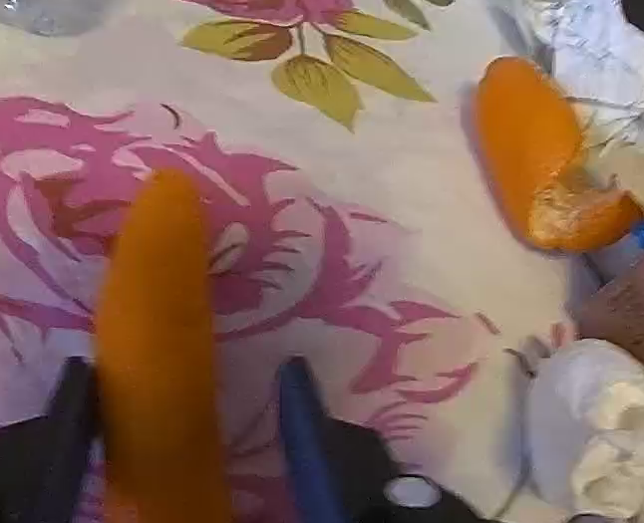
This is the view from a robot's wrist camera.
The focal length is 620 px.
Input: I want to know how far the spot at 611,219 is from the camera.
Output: Close to 17.0 centimeters.
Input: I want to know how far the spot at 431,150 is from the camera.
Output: Close to 19.5 centimeters.
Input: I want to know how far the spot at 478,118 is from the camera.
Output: Close to 19.8 centimeters.
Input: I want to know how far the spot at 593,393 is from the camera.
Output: Close to 13.3 centimeters.
